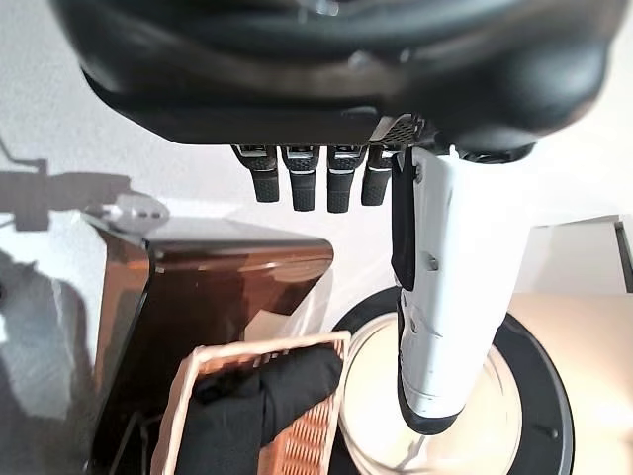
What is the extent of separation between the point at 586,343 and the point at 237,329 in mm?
957

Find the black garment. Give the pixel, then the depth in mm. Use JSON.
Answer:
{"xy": [267, 397], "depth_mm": 349}

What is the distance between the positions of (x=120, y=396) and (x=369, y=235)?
88.9 cm

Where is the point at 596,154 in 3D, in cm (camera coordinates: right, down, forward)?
(117.3, -36.2, 136.1)

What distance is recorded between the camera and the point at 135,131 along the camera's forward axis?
61.5 centimetres

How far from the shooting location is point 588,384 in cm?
85.3

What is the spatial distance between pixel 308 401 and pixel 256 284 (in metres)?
0.16

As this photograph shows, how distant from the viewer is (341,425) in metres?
0.54

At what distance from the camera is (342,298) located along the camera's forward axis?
1072 mm

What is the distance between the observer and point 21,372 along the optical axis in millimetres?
502

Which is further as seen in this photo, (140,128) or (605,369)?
(605,369)

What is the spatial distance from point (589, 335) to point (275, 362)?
0.95m

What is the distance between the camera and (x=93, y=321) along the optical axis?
0.57 m

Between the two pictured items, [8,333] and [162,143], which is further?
[162,143]

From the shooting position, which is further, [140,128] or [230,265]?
[140,128]

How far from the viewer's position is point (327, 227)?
3.330 feet

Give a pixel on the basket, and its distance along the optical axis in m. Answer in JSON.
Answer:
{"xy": [297, 436], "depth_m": 0.477}

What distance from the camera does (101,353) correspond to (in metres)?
0.58

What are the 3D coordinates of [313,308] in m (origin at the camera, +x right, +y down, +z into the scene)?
(-0.039, 0.217, 0.973)
